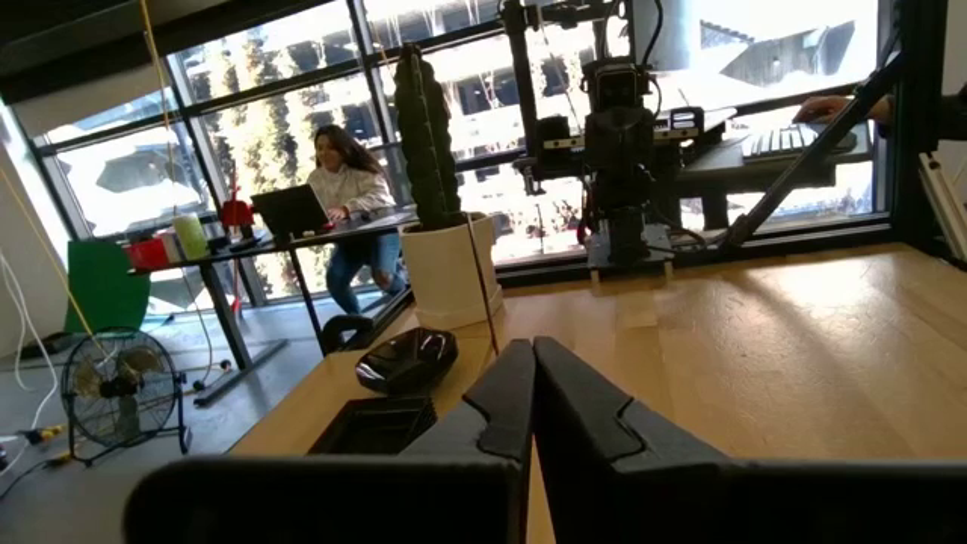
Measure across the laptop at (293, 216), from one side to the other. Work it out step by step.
Real size ≈ 21.4 cm
Opposite edges: (287, 189), (298, 238)
Size in pixels = sqrt((298 - 287)^2 + (238 - 189)^2) = 50 px
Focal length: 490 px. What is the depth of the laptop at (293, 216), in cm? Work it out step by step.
Distance from the camera = focal length * real size / size in pixels = 490 * 21.4 / 50 = 209.7 cm
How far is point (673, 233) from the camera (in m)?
0.817
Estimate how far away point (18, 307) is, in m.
3.366
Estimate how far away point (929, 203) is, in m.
0.616
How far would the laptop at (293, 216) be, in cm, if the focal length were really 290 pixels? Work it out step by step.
Distance from the camera = focal length * real size / size in pixels = 290 * 21.4 / 50 = 124.1 cm
